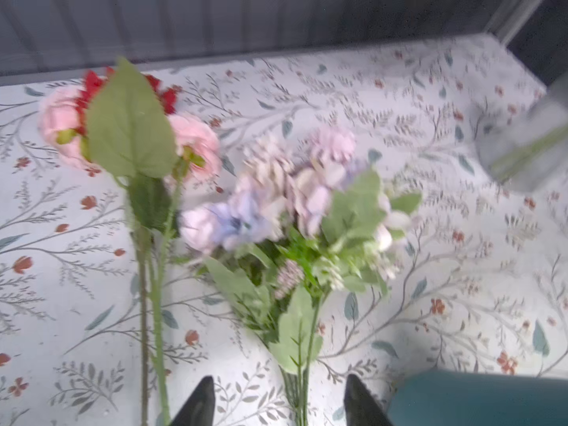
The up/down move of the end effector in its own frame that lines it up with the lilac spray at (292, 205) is 2.3 cm up.
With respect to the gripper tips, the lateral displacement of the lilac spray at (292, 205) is 1.2 cm to the right.
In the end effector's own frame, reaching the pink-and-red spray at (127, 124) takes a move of 12.8 cm to the left, 6.7 cm up and 18.9 cm forward.
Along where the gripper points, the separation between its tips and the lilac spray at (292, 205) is 11.5 cm.
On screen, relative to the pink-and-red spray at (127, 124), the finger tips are lower.
